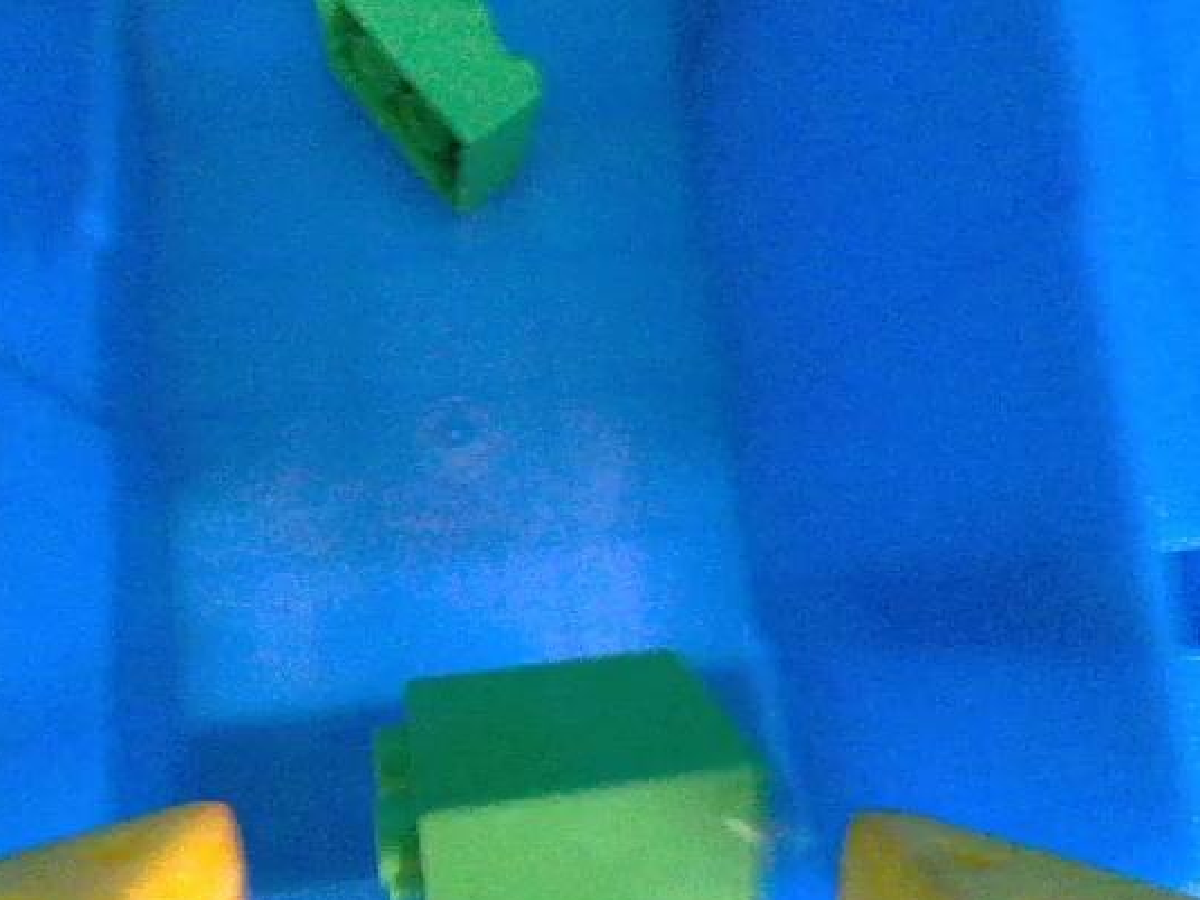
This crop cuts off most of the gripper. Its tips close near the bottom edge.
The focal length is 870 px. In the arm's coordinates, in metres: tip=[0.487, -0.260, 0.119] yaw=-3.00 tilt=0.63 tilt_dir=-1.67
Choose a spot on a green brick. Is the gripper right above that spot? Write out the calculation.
Green brick: at (585, 793)
Spot straight below the gripper: (535, 856)
Gap right in the picture: about 0.003 m
Gap up in the picture: about 0.008 m
Picture right, in the arm's axes = (cos(yaw), sin(yaw)) = (cos(-3.00), sin(-3.00)) = (-0.990, -0.141)
Picture up, in the arm's axes = (-sin(yaw), cos(yaw)) = (0.141, -0.990)
Move = gap right * picture right + gap up * picture up = 0.003 * (-0.990, -0.141) + 0.008 * (0.141, -0.990) = (-0.002, -0.008) m
New position = tip + move = (0.487, -0.260) + (-0.002, -0.008) = (0.485, -0.268) m
Distance to move = sqrt((-0.002)^2 + (-0.008)^2) = 0.008 m
Lined up (within 0.02 m)? 0.008 < 0.02, so yes
